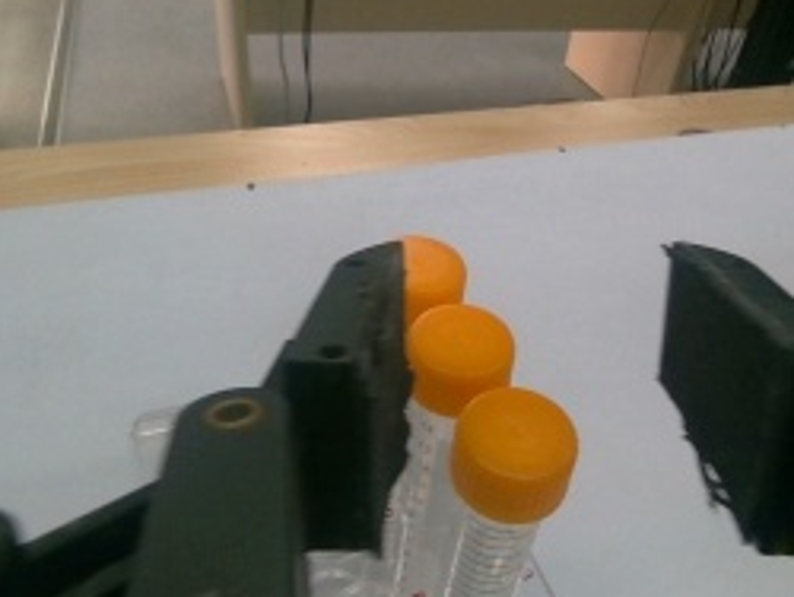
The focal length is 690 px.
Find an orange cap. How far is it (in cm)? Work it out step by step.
Location: (516, 439)
Edges: (492, 515), (533, 391)
Span in the image = sqrt((533 - 492)**2 + (515 - 391)**2) = 131 px
Real span ~ 2.2 cm
Distance = focal length * real span / span in the image = 690 * 2.2 / 131 = 11.6 cm
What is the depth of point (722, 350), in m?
0.087
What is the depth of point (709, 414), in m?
0.091
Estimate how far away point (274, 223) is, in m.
0.355
